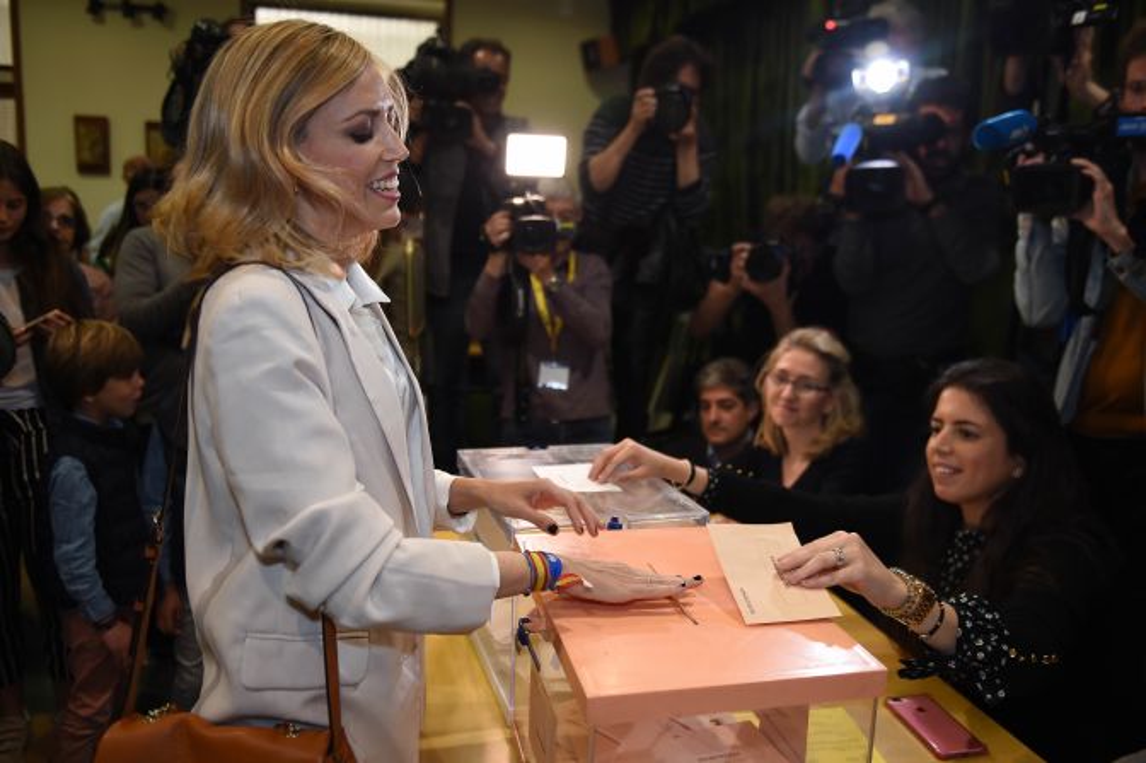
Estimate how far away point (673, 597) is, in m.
1.100
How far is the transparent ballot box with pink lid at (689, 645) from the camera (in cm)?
97.6
